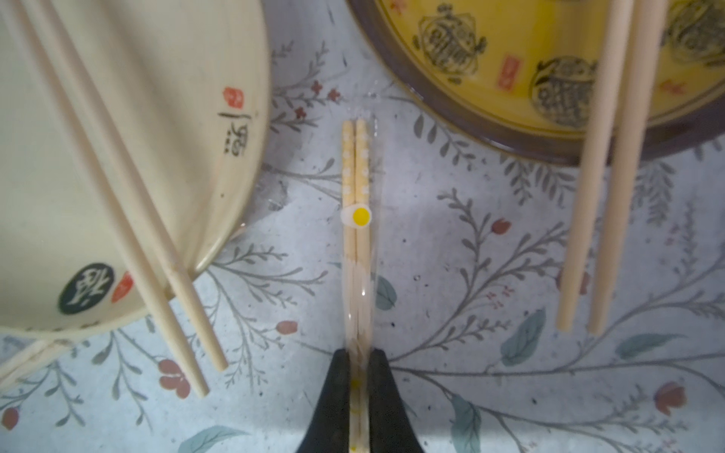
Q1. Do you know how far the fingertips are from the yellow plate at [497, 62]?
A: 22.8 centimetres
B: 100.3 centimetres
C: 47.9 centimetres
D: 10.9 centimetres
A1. D

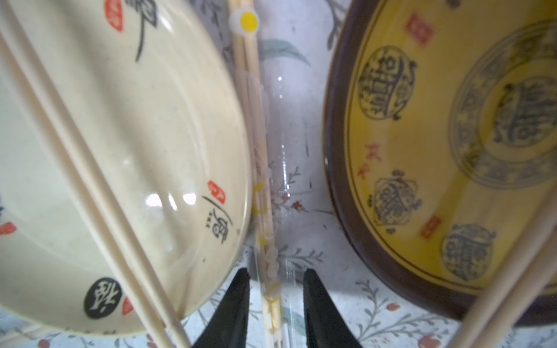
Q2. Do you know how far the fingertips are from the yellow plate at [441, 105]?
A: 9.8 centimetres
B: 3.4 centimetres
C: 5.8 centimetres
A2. A

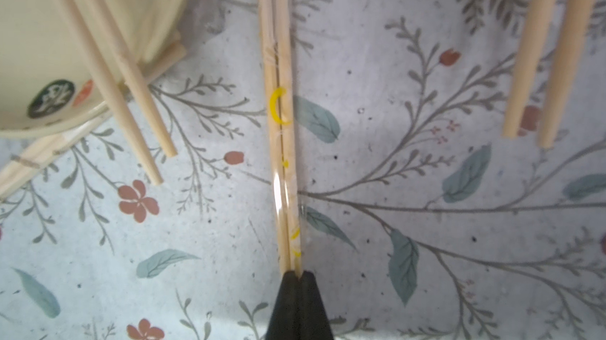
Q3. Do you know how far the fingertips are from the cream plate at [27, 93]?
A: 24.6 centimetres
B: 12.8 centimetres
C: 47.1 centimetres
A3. B

